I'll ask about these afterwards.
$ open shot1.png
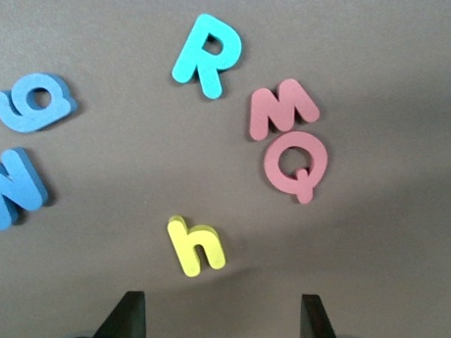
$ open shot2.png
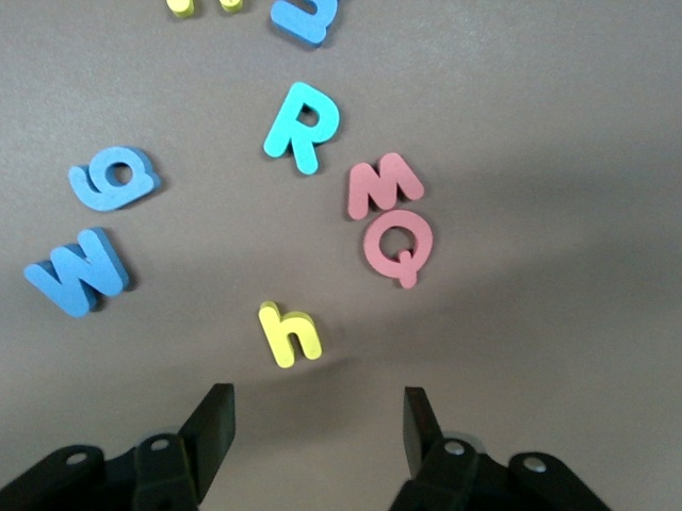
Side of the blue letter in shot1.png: left.
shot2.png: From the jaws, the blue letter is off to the left as seen in the photo.
